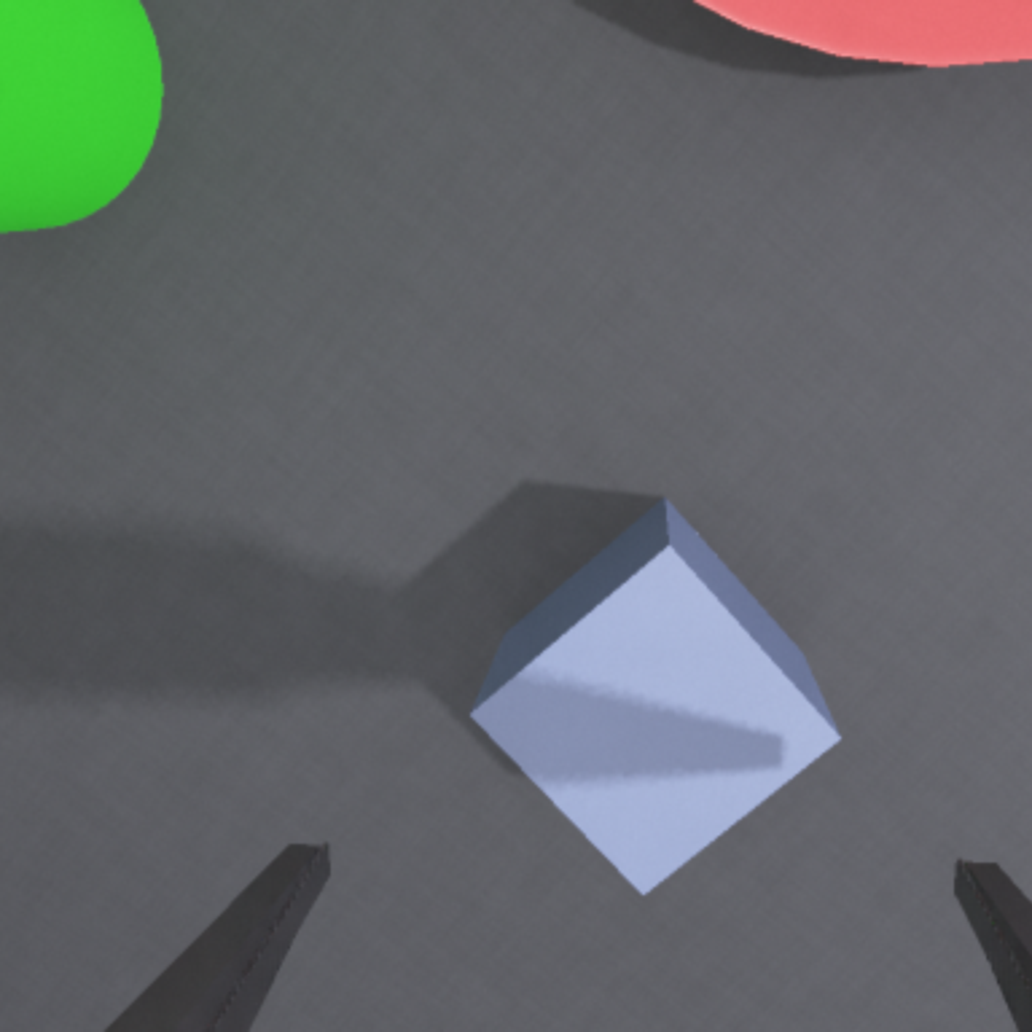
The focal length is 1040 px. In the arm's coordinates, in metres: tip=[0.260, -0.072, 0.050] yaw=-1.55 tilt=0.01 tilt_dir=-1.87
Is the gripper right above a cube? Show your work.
Cube: pixel (654, 700)
Where the gripper would land: (643, 757)
Error right in the image ≈ 0.002 m
Error up in the image ≈ 0.010 m
Image right, in the arm's axes = (cos(yaw), sin(yaw)) = (cos(-1.55), sin(-1.55)) = (0.021, -1.000)
Image up, in the arm's axes = (-sin(yaw), cos(yaw)) = (1.000, 0.021)
Move = error right * image right + error up * image up = 0.002 * (0.021, -1.000) + 0.010 * (1.000, 0.021) = (0.010, -0.002) m
Target = tip + move = (0.260, -0.072) + (0.010, -0.002) = (0.270, -0.074) m
Distance to move = sqrt(0.010^2 + (-0.002)^2) = 0.010 m
Lined up (within 0.02 m)? 0.010 < 0.02, so yes
